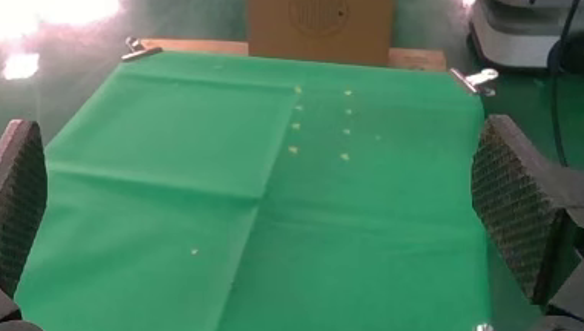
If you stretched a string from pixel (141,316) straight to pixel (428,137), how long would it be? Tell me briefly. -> distance from pixel (141,316) to pixel (428,137) is roughly 508 millimeters
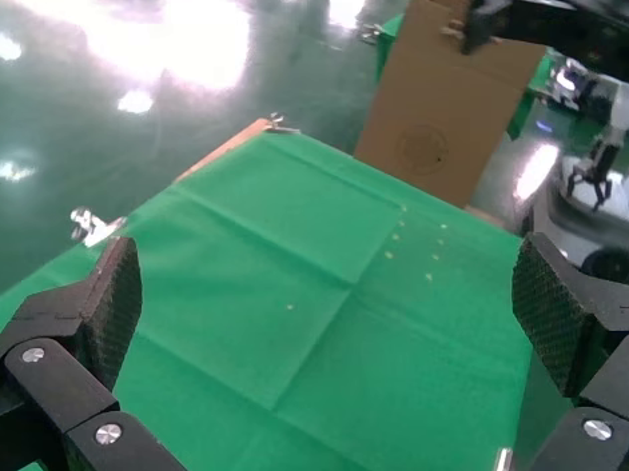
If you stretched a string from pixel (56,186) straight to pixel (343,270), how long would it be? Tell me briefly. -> distance from pixel (56,186) to pixel (343,270) is roughly 1606 millimeters
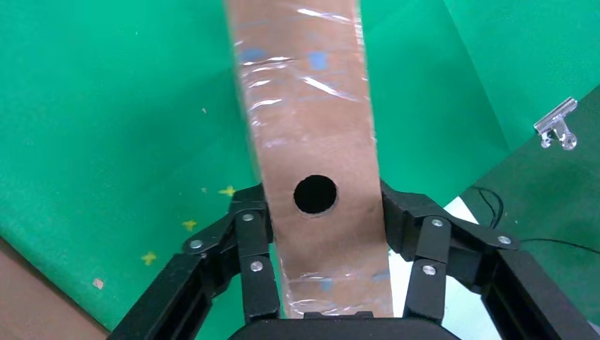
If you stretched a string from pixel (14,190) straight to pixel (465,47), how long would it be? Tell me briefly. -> distance from pixel (14,190) to pixel (465,47) is roughly 557 millimeters
